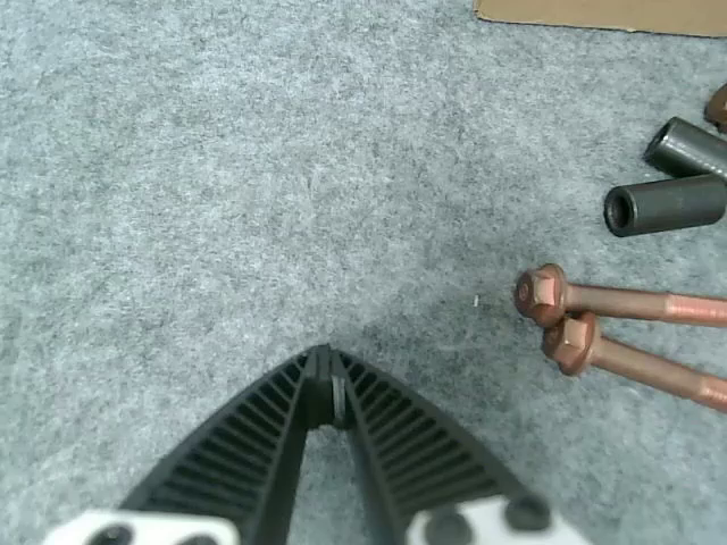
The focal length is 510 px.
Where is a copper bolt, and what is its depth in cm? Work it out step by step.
Location: (546, 295)
Edge pixels: (515, 295), (685, 295)
Size in pixels = 685 - 515 = 170 px
True size: about 5.5 cm
Depth = focal length * true size / size in pixels = 510 * 5.5 / 170 = 16.5 cm
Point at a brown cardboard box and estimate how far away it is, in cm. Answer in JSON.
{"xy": [677, 17], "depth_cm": 21.2}
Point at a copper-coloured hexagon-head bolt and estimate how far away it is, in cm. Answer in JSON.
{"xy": [716, 112], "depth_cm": 19.7}
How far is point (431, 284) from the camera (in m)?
0.173
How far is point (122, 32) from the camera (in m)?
0.205
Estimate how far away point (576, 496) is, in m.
0.152
